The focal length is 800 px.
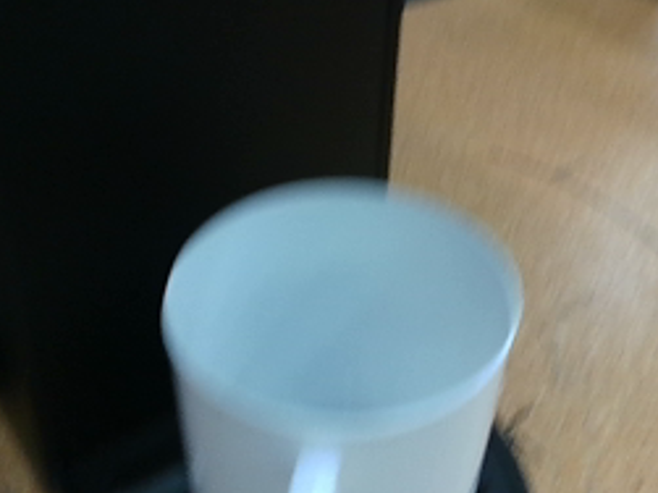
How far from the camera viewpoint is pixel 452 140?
1.465 feet

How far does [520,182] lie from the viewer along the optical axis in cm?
41.3

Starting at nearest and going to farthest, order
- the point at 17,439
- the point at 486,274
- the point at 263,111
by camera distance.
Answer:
the point at 486,274
the point at 263,111
the point at 17,439

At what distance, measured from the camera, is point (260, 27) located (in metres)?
0.20

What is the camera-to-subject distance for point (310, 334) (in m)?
0.21

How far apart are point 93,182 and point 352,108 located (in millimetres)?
76

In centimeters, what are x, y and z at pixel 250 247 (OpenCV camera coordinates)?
(-1.8, 0.0, 18.9)

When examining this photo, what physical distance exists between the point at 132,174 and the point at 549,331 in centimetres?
19.5

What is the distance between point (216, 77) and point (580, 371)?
0.19 meters

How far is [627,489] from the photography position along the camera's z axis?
265 mm

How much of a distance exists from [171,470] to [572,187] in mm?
263

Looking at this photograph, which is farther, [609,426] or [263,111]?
[609,426]

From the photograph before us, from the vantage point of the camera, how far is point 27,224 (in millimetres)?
186

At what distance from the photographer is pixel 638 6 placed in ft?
2.04

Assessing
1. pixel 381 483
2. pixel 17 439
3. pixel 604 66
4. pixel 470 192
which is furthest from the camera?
pixel 604 66

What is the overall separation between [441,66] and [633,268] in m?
0.22

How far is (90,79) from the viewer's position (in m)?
0.18

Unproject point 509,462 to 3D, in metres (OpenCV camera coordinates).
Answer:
(0.053, 0.063, 0.234)

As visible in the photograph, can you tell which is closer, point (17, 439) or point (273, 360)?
point (273, 360)

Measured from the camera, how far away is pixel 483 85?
50.2cm

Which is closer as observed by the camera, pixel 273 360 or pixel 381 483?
pixel 381 483

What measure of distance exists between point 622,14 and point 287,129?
480 mm

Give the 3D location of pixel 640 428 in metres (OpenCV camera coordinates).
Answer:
(0.111, 0.065, 0.285)
